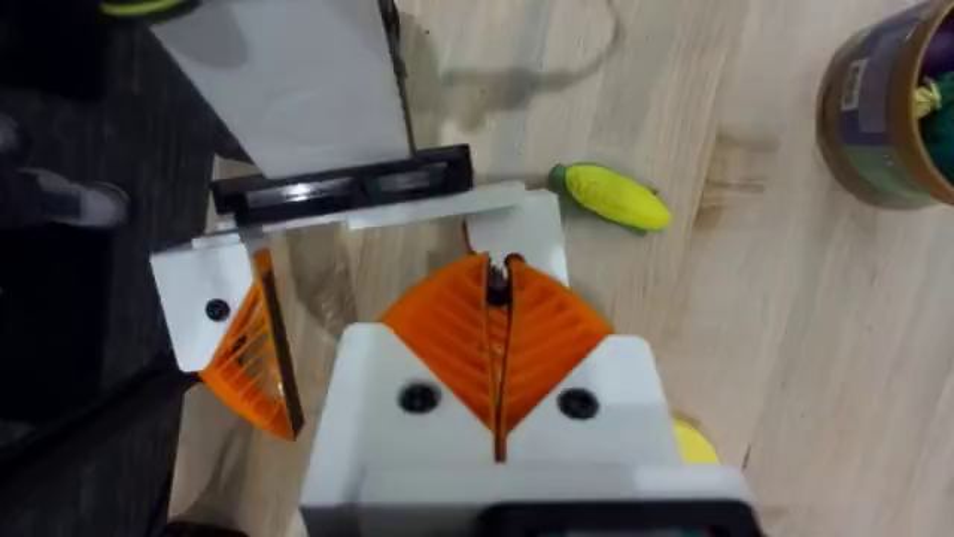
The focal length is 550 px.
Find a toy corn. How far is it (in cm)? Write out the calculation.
Location: (614, 196)
Endpoints: (551, 169), (670, 221)
Size in the image = sqrt((670 - 551)^2 + (221 - 169)^2) = 130 px
Actual size ≈ 9.4 cm
Distance from the camera = focal length * actual size / size in the image = 550 * 9.4 / 130 = 39.8 cm
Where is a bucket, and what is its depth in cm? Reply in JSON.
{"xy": [895, 111], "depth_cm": 32.5}
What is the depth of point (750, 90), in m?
0.402
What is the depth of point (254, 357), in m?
0.250
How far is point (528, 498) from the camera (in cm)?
10.2
